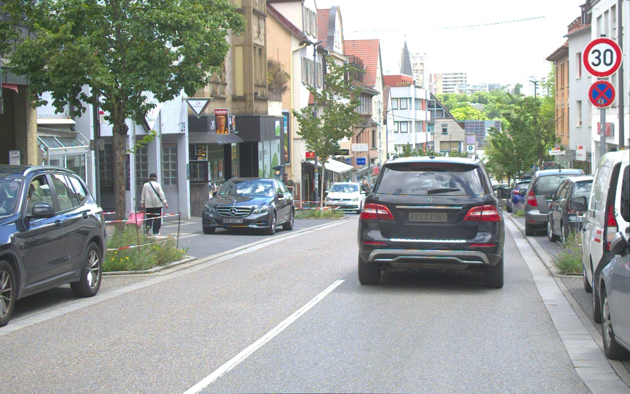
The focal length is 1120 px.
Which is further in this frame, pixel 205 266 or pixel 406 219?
pixel 205 266

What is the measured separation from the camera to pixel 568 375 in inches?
341

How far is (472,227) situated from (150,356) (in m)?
5.42

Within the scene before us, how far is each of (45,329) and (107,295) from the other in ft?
9.94

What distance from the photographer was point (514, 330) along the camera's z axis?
1115cm

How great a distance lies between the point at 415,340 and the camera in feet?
34.2

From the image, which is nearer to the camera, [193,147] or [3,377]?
[3,377]

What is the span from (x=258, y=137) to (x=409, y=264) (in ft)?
99.9

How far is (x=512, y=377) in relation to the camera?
8536mm

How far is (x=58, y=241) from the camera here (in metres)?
12.7

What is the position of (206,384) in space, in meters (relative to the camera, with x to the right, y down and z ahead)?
(-0.78, 1.40, 8.29)

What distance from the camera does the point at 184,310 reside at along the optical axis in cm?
1284

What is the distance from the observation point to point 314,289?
1484cm

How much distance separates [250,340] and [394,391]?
110 inches

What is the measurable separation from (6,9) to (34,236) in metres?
11.2

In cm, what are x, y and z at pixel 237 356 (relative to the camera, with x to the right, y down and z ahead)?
(-64, 138, 957)

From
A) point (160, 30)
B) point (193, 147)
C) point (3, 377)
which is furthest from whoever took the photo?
point (193, 147)

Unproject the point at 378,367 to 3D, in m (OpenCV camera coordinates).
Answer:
(0.53, 1.40, 9.06)

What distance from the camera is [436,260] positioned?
45.1 ft

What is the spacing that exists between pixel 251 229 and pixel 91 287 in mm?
14225

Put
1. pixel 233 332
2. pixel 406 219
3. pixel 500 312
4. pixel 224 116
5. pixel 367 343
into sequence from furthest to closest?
1. pixel 224 116
2. pixel 406 219
3. pixel 500 312
4. pixel 233 332
5. pixel 367 343

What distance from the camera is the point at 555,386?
816 centimetres
